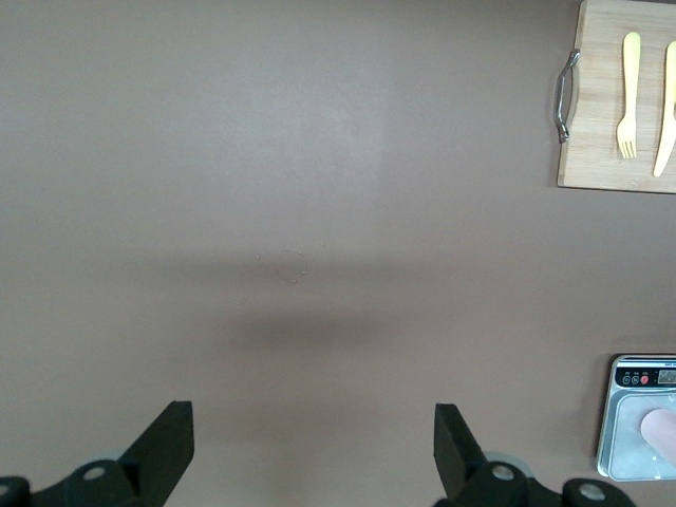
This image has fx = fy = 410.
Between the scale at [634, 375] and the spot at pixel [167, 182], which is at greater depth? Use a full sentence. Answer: Between the scale at [634, 375] and the spot at pixel [167, 182], the one lying at greater depth is the scale at [634, 375].
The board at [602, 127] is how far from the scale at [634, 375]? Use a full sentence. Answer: The straight-line distance between the scale at [634, 375] and the board at [602, 127] is 14.6 inches.
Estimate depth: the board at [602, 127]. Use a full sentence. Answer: The distance between the camera and the board at [602, 127] comes out to 21.8 inches.
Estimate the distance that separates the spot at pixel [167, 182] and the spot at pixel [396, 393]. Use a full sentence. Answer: distance from the spot at pixel [167, 182] to the spot at pixel [396, 393] is roughly 17.1 inches
